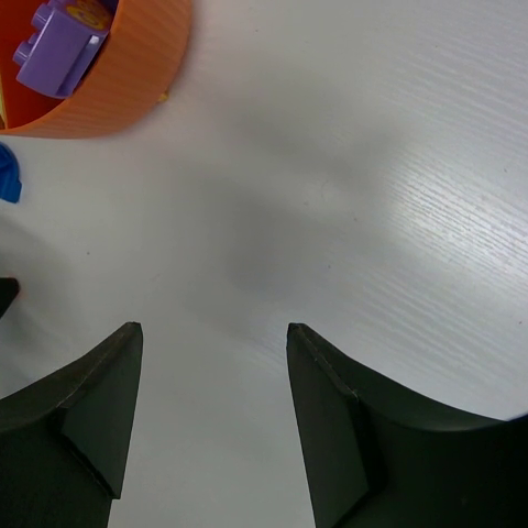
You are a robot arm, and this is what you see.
> Which half of the picture would contain the purple lego at pixel (x=55, y=57), left or right, after a flip that keeps the left and right edges where they are?
left
> Laying a cloth over one half of the frame, right or left, which half leaves the purple lego at pixel (x=55, y=57) covered?
left
